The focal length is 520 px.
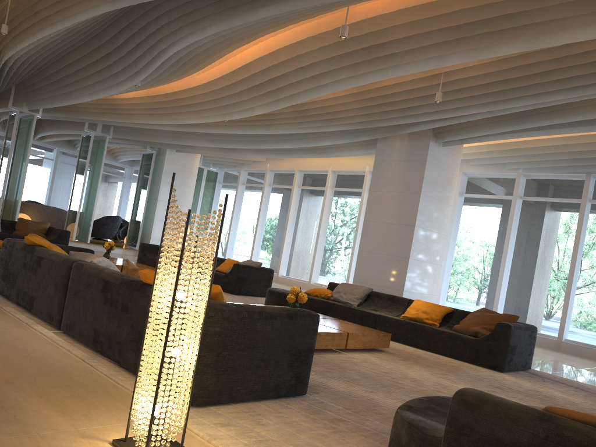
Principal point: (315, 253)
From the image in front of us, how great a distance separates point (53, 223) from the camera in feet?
54.9

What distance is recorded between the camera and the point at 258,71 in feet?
28.2

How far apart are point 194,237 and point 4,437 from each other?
112 centimetres

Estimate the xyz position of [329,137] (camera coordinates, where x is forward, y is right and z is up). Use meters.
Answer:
(11.48, 0.31, 2.57)

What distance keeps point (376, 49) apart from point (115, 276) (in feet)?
15.7

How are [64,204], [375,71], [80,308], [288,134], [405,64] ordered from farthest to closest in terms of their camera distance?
[64,204]
[288,134]
[375,71]
[405,64]
[80,308]

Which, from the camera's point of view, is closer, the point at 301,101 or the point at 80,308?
the point at 80,308

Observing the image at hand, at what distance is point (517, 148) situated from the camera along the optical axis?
34.7 ft

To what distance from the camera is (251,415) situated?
287 centimetres

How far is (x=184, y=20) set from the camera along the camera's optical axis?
22.4 feet

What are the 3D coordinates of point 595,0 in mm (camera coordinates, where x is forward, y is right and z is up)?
(4819, 2607, 2357)

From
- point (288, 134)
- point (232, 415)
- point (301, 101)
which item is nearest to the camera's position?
point (232, 415)

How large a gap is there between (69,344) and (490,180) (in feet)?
33.0

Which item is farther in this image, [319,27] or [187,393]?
[319,27]

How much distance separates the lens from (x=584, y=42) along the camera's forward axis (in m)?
5.96

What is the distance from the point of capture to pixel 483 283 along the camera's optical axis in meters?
11.5

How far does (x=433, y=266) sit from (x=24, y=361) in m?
8.36

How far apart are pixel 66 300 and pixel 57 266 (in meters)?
0.36

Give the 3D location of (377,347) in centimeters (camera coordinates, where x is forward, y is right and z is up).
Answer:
(584, 70, -107)

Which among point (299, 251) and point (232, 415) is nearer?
point (232, 415)

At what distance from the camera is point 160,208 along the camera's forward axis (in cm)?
1642

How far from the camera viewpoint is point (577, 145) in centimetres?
955

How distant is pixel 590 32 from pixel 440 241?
19.0 feet
